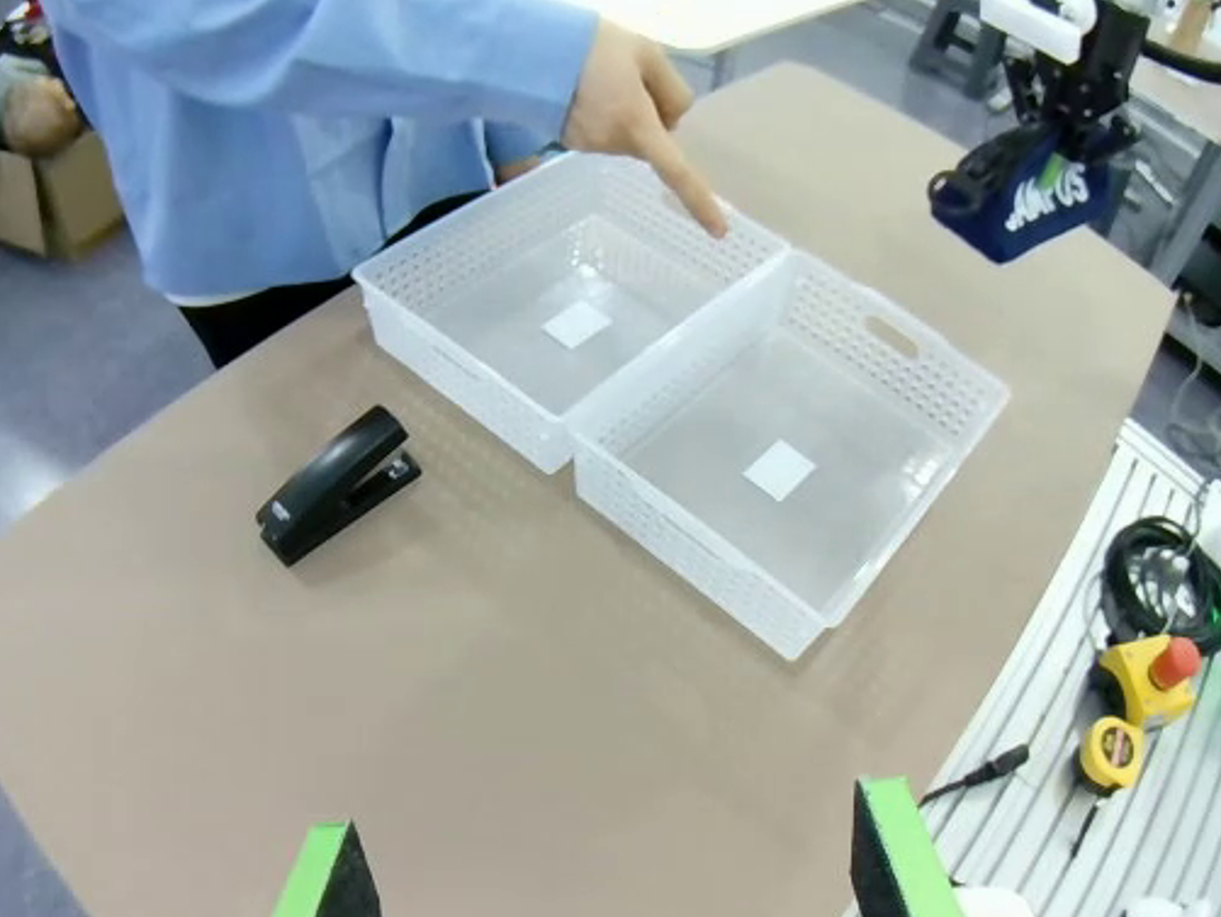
The real-world length of the stapler comes to approximately 11.5 cm.
Looking through the camera, the stapler is about 56.1 cm away.
From where the picture was taken, the distant pouch is about 54.8 cm away.
